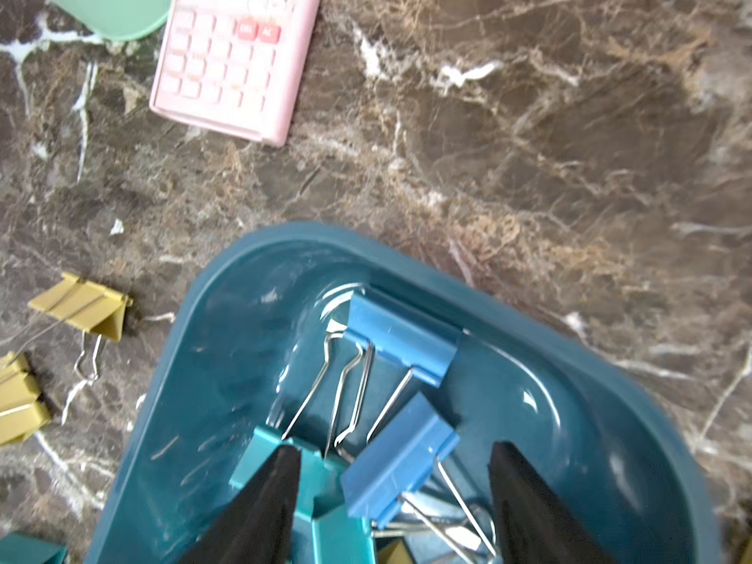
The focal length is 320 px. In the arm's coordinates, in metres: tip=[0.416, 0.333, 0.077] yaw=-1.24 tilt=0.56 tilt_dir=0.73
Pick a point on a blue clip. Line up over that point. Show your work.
Blue clip: pixel (391, 468)
Going straight down, the gripper lands at: (417, 407)
Gap right in the image ≈ -0.010 m
Gap up in the image ≈ -0.022 m
Image right, in the arm's axes = (cos(yaw), sin(yaw)) = (cos(-1.24), sin(-1.24)) = (0.325, -0.946)
Image up, in the arm's axes = (-sin(yaw), cos(yaw)) = (0.946, 0.325)
Move = gap right × image right + gap up × image up = -0.010 × (0.325, -0.946) + (-0.022) × (0.946, 0.325) = (-0.024, 0.002) m
Target = tip + move = (0.416, 0.333) + (-0.024, 0.002) = (0.392, 0.335) m
Length of the move = √((-0.024)² + 0.002²) = 0.024 m
Lined up already (within 0.02 m)? 0.024 ≥ 0.02, so no
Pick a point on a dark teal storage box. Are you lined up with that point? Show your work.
Dark teal storage box: pixel (529, 390)
Going straight down, the gripper lands at: (417, 407)
Gap right in the image ≈ 0.049 m
Gap up in the image ≈ 0.008 m
Image right, in the arm's axes = (cos(yaw), sin(yaw)) = (cos(-1.24), sin(-1.24)) = (0.325, -0.946)
Image up, in the arm's axes = (-sin(yaw), cos(yaw)) = (0.946, 0.325)
Move = gap right × image right + gap up × image up = 0.049 × (0.325, -0.946) + 0.008 × (0.946, 0.325) = (0.023, -0.044) m
Target = tip + move = (0.416, 0.333) + (0.023, -0.044) = (0.439, 0.289) m
Length of the move = √(0.023² + (-0.044)²) = 0.050 m
Lined up (within 0.02 m)? 0.050 ≥ 0.02, so no
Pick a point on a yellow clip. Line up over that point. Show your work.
Yellow clip: pixel (81, 302)
Going straight down, the gripper lands at: (417, 407)
Gap right in the image ≈ -0.202 m
Gap up in the image ≈ 0.042 m
Image right, in the arm's axes = (cos(yaw), sin(yaw)) = (cos(-1.24), sin(-1.24)) = (0.325, -0.946)
Image up, in the arm's axes = (-sin(yaw), cos(yaw)) = (0.946, 0.325)
Move = gap right × image right + gap up × image up = -0.202 × (0.325, -0.946) + 0.042 × (0.946, 0.325) = (-0.026, 0.205) m
Target = tip + move = (0.416, 0.333) + (-0.026, 0.205) = (0.390, 0.538) m
Length of the move = √((-0.026)² + 0.205²) = 0.207 m
Lined up already (within 0.02 m)? 0.207 ≥ 0.02, so no
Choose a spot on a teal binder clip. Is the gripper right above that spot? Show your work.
Teal binder clip: pixel (24, 545)
Going straight down, the gripper lands at: (417, 407)
Gap right in the image ≈ -0.265 m
Gap up in the image ≈ -0.110 m
Image right, in the arm's axes = (cos(yaw), sin(yaw)) = (cos(-1.24), sin(-1.24)) = (0.325, -0.946)
Image up, in the arm's axes = (-sin(yaw), cos(yaw)) = (0.946, 0.325)
Move = gap right × image right + gap up × image up = -0.265 × (0.325, -0.946) + (-0.110) × (0.946, 0.325) = (-0.190, 0.215) m
Target = tip + move = (0.416, 0.333) + (-0.190, 0.215) = (0.226, 0.548) m
Length of the move = √((-0.190)² + 0.215²) = 0.287 m
Lined up (within 0.02 m)? 0.287 ≥ 0.02, so no
